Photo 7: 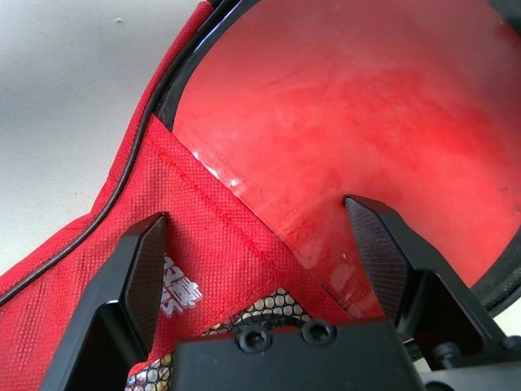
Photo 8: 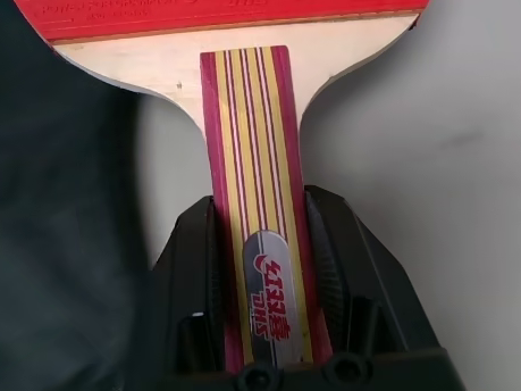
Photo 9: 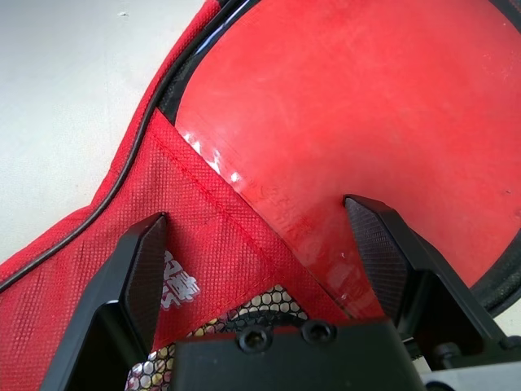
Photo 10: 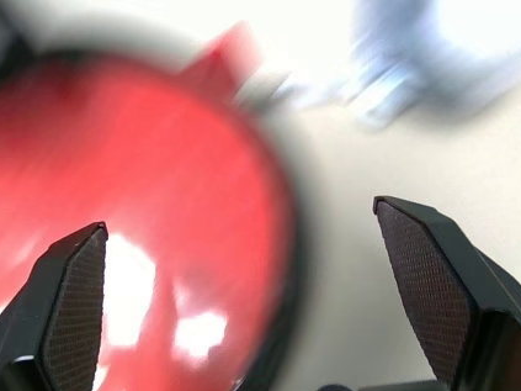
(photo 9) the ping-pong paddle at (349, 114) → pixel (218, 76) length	6 centimetres
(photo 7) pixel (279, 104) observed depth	14 centimetres
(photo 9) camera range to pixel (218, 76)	14 centimetres
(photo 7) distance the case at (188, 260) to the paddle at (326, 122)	8 centimetres
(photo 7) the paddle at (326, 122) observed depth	14 centimetres
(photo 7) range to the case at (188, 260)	13 centimetres
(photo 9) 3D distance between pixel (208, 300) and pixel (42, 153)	10 centimetres
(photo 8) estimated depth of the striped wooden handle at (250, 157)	12 centimetres
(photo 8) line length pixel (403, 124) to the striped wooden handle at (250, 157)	9 centimetres
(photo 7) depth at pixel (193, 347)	6 centimetres
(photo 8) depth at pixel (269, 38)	13 centimetres
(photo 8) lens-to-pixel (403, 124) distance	18 centimetres
